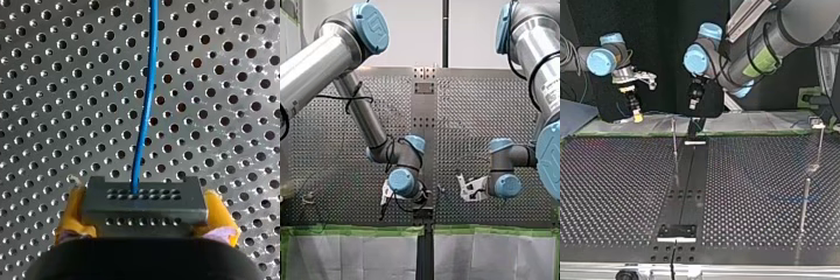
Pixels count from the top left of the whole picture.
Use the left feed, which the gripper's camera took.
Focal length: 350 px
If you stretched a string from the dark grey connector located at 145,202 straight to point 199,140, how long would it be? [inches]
8.1 in

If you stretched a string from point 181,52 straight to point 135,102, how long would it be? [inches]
2.3 in

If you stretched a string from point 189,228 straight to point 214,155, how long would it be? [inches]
8.2 in

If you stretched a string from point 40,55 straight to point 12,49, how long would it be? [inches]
1.1 in

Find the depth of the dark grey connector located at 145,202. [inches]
4.7 in

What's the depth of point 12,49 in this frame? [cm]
32.8 cm

